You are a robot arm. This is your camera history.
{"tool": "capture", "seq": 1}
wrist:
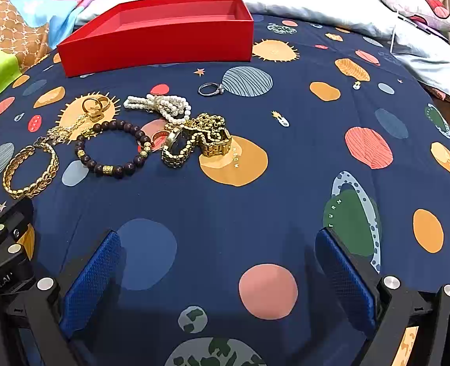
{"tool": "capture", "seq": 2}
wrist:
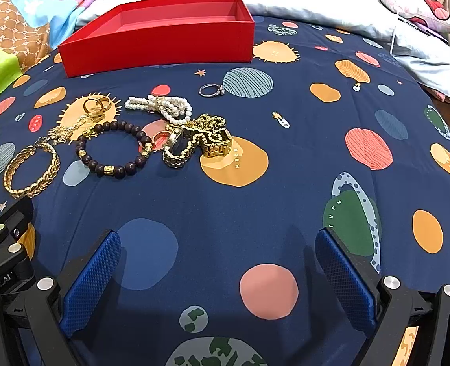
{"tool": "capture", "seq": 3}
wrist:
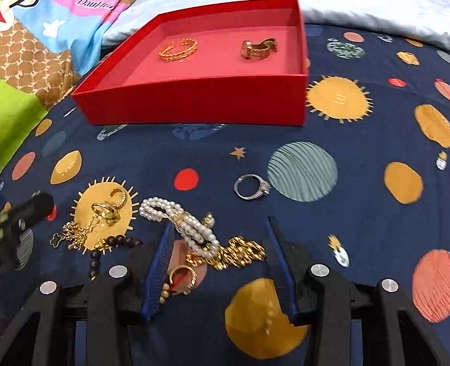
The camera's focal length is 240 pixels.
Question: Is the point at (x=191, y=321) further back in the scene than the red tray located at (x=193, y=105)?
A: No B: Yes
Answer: A

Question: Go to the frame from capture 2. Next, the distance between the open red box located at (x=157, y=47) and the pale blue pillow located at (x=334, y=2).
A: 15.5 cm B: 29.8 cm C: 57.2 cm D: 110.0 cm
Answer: C

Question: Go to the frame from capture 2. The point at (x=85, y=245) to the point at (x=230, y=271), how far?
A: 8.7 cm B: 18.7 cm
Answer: A

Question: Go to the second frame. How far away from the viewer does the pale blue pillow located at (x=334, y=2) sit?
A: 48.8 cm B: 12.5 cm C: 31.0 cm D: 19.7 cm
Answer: A

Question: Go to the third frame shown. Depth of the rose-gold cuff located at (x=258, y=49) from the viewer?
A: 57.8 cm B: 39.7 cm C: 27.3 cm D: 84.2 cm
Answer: C

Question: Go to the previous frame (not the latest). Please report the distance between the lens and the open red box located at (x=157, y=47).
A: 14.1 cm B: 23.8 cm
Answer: B

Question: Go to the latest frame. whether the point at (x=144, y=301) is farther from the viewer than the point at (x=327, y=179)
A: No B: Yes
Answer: A

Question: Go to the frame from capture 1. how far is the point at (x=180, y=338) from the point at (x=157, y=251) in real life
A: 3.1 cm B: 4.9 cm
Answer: B

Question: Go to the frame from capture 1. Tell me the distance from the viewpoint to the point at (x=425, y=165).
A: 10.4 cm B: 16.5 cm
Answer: B

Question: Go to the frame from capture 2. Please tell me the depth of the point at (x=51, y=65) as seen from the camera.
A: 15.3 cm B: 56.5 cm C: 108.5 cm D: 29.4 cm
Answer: D

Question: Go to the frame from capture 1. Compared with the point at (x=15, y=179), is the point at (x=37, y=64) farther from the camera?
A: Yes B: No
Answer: A

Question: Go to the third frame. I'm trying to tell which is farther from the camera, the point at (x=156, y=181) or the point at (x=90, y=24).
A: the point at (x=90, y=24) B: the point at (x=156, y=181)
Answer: A

